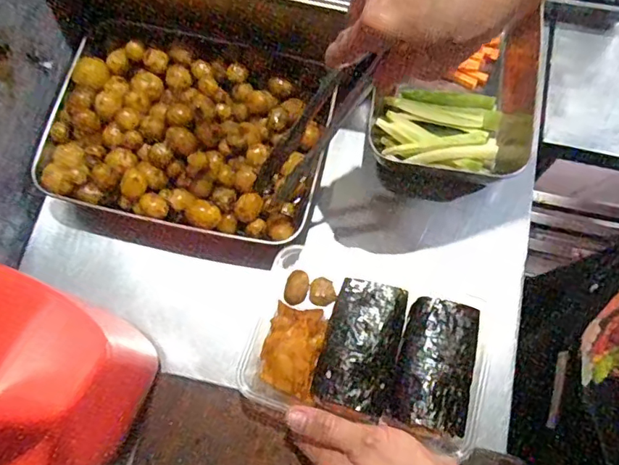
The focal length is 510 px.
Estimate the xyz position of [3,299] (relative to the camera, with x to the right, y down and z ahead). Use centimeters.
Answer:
(-17.1, 3.8, 28.8)

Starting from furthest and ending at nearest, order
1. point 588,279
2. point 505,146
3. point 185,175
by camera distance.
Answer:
point 505,146 > point 185,175 > point 588,279

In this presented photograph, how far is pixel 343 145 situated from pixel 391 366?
0.808ft

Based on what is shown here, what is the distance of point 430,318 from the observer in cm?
38.0

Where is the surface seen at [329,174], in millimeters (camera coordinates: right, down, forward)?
(20, -58, 518)

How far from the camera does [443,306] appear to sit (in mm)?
383

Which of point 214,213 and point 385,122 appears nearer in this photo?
point 214,213

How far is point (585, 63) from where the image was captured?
1.795ft

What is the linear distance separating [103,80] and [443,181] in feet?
1.105

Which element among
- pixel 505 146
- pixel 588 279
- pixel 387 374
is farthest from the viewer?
pixel 505 146

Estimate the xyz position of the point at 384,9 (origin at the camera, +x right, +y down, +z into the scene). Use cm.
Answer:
(4.0, -11.9, 27.5)

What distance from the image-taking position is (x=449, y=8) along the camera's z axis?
10.43 inches

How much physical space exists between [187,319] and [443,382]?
309 millimetres

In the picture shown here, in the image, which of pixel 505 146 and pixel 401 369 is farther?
pixel 505 146

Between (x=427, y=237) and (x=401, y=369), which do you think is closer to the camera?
(x=401, y=369)

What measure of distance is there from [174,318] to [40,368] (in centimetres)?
27.2

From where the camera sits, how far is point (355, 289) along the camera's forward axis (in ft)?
1.276

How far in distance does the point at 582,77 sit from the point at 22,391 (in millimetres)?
574

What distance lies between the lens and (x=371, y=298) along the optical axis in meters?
0.386

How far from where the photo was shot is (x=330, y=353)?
372 mm

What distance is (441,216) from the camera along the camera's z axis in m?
0.508

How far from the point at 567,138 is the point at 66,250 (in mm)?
526

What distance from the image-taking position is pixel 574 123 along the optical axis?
20.75 inches
